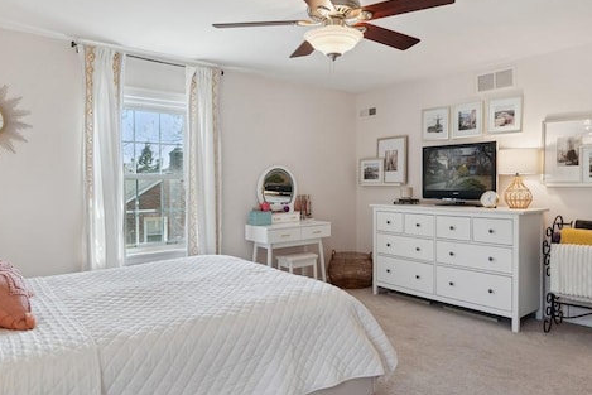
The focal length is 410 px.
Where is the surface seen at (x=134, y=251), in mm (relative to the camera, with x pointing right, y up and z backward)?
(-1527, -518, -4068)

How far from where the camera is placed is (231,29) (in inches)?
128

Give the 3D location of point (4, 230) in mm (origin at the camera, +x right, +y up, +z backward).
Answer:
(-2252, -256, -3393)

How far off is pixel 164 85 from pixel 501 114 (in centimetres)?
334

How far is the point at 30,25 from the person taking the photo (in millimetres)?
3322

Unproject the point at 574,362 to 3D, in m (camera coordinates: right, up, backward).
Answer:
(1.97, -1.17, -2.78)

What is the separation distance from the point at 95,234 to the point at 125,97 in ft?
4.24

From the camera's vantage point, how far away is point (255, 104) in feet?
15.4

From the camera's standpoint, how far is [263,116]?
4.78m

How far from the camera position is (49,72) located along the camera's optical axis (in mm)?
3556

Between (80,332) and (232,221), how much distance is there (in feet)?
9.52

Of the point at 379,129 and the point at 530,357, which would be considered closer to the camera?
the point at 530,357

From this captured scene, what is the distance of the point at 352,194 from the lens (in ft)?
18.5

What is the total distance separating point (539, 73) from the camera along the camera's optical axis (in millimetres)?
3731

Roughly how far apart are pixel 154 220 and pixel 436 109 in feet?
10.6

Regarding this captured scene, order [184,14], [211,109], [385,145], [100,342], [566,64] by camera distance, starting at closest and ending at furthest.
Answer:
[100,342] → [184,14] → [566,64] → [211,109] → [385,145]

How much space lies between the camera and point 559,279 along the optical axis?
127 inches

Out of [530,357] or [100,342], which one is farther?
[530,357]

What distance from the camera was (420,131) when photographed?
15.6 ft

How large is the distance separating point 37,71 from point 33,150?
64 centimetres

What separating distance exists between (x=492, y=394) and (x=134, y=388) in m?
2.02

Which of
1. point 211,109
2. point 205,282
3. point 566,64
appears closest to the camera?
point 205,282

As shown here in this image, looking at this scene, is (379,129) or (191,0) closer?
(191,0)
